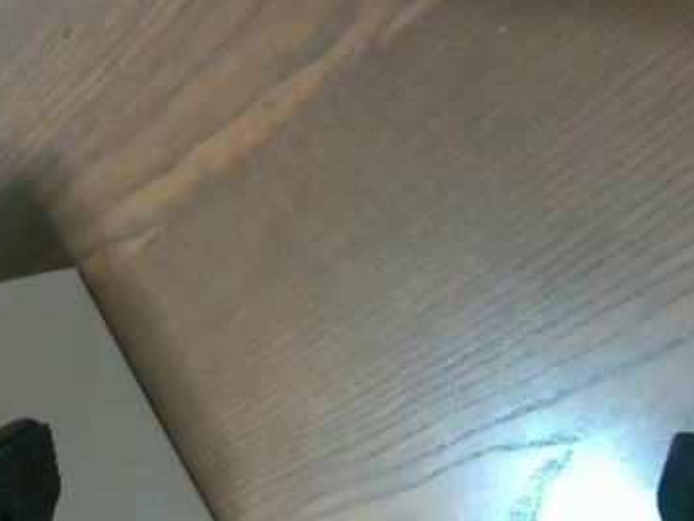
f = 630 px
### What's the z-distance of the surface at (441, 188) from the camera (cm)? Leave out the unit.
26.3

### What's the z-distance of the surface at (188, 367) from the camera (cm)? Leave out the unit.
32.4

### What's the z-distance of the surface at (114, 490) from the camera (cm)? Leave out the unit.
28.9

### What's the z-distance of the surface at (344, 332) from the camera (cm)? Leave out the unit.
28.9

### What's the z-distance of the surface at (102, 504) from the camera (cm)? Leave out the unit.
28.0

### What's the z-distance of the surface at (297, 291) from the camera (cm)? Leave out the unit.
29.5

